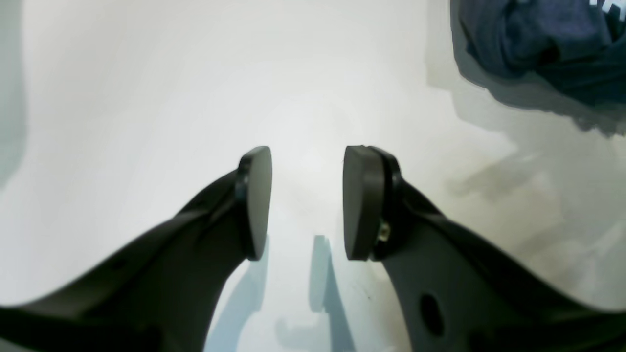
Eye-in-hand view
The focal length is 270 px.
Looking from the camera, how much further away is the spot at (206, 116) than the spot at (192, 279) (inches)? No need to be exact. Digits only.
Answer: 6
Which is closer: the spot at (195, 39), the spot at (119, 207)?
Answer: spot at (119, 207)
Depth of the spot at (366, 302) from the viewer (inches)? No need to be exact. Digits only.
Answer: 7
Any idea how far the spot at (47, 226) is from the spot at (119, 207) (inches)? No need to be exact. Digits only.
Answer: 2
